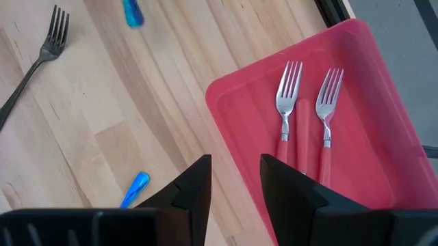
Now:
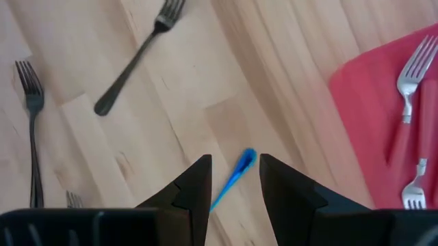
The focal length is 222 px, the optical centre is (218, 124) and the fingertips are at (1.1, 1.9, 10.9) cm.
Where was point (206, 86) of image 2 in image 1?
[95, 112]
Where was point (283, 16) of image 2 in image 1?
[167, 44]
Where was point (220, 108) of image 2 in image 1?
[111, 134]
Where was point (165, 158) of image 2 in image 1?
[57, 187]
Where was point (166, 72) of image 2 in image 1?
[54, 100]
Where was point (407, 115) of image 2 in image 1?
[286, 132]
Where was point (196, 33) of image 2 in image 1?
[83, 61]
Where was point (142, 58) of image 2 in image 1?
[29, 86]
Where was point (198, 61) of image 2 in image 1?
[87, 88]
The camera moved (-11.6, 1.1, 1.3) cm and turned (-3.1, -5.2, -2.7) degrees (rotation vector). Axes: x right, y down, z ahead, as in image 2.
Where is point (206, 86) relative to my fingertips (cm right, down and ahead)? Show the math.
Same point in image 1: (95, 112)
Lens distortion: small
With the camera's turn undone = (95, 112) rotated by (3.1, 5.2, 2.7) degrees = (121, 96)
Parallax in x = 121 - 206 = -85 px
Pixels from centre = 121 - 218 = -97 px
Depth = (focal length × move right - pixels from centre × move ahead) / parallax = (222 × (-11.6) - (-97) × 1.3) / (-85) = (-2575.2 - (-126.1)) / (-85) = -2449.1 / (-85) = 28.8 cm
Right of the camera = (x - centre x) × depth / focal length = (206 - 218) × 28.8 / 222 = -1.6 cm
Down from the camera = (y - centre y) × depth / focal length = (86 - 124) × 28.8 / 222 = -4.9 cm
From the fingertips = (right, down, depth) - fingertips = (-1.6, -4.9, 28.8) - (1.1, 1.9, 10.9) = (-2.7, -6.8, 17.9) cm
If I closed now, would that point be between the fingertips? no
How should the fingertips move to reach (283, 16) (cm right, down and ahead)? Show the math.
Same point in image 1: (167, 44)
Lens distortion: small
With the camera's turn undone = (167, 44) rotated by (3.1, 5.2, 2.7) degrees = (191, 30)
Parallax in x = 191 - 283 = -92 px
Pixels from centre = 191 - 218 = -27 px
Depth = (focal length × move right - pixels from centre × move ahead) / parallax = (222 × (-11.6) - (-27) × 1.3) / (-92) = (-2575.2 - (-35.1)) / (-92) = -2540.1 / (-92) = 27.6 cm
Right of the camera = (x - centre x) × depth / focal length = (283 - 218) × 27.6 / 222 = 8.1 cm
Down from the camera = (y - centre y) × depth / focal length = (16 - 124) × 27.6 / 222 = -13.4 cm
From the fingertips = (right, down, depth) - fingertips = (8.1, -13.4, 27.6) - (1.1, 1.9, 10.9) = (7.0, -15.3, 16.7) cm
If I closed now, would that point be between the fingertips? no
